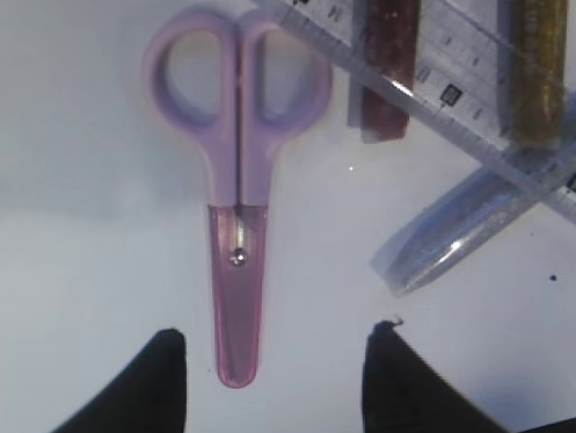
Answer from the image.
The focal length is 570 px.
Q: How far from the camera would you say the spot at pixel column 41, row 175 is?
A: 0.165 m
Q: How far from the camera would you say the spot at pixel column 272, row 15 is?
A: 0.157 m
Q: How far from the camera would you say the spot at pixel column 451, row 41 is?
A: 0.157 m
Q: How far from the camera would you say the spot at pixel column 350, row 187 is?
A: 0.181 m
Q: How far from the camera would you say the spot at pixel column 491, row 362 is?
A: 0.217 m
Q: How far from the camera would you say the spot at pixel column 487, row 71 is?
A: 0.162 m
